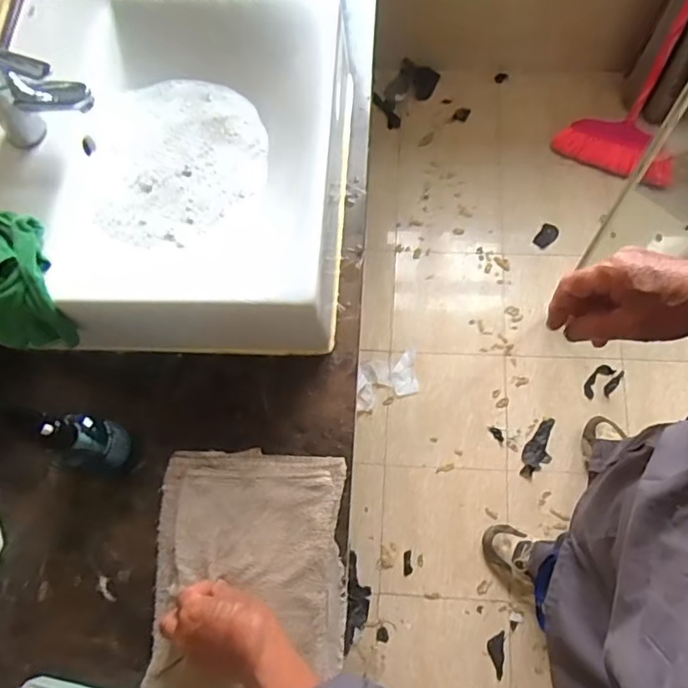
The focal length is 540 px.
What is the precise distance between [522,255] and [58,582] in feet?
4.234

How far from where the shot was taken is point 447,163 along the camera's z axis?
62.38 inches

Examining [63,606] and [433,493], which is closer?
[63,606]

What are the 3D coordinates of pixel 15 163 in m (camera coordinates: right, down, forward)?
(-0.408, -0.223, 0.726)

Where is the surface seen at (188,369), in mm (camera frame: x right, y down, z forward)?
(-209, 37, 752)

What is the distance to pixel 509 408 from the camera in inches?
53.59

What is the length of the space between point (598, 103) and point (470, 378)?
1018 millimetres

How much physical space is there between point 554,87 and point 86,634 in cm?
182.6

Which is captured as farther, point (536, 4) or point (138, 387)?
point (536, 4)

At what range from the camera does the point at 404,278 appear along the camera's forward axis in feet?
4.926

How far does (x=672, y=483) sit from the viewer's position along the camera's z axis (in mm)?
277

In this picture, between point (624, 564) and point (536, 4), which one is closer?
point (624, 564)

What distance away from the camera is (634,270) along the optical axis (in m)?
0.436

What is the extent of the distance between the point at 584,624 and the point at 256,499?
1.267 ft

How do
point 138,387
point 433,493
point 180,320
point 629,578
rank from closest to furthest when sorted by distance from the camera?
point 629,578, point 180,320, point 138,387, point 433,493

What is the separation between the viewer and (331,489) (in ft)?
2.136

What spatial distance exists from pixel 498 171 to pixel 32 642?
1.495 meters

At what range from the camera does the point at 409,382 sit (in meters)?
1.413

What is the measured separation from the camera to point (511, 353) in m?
1.415

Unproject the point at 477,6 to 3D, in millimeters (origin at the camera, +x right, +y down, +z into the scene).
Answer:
(363, -903, 1495)

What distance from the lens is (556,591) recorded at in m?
0.529

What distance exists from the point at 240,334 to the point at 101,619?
389 millimetres

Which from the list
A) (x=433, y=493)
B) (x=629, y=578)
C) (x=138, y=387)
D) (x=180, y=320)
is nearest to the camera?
(x=629, y=578)
